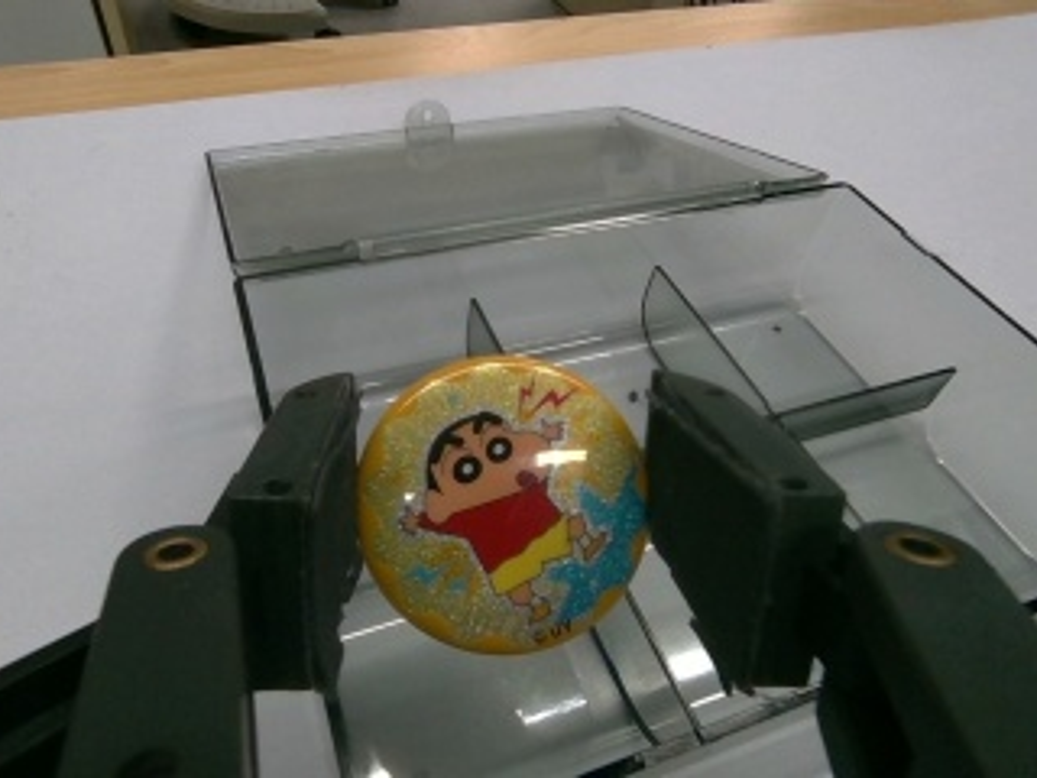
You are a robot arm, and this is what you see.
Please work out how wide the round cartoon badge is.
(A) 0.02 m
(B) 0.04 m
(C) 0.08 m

B

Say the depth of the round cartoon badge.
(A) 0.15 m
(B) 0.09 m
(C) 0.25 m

B

